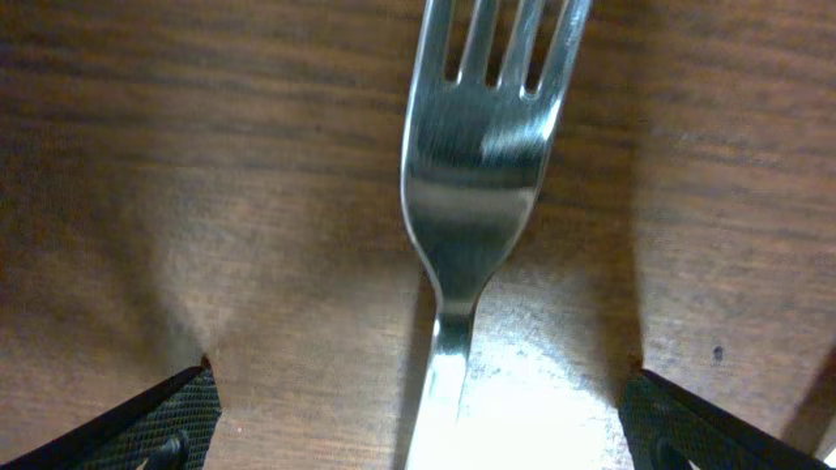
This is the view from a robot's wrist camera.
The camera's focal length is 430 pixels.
1. to avoid bumping into the glossy slim-handled fork at (480, 125), should the gripper go left or right?
left
2. Is the shiny fork handle at (434, 439) more than 3.5 centimeters distant from the gripper fingertips along a straight line? Return a boolean.
False
3. Should the gripper move up or down in the image if it needs to get closer to the glossy slim-handled fork at (480, 125)?
up
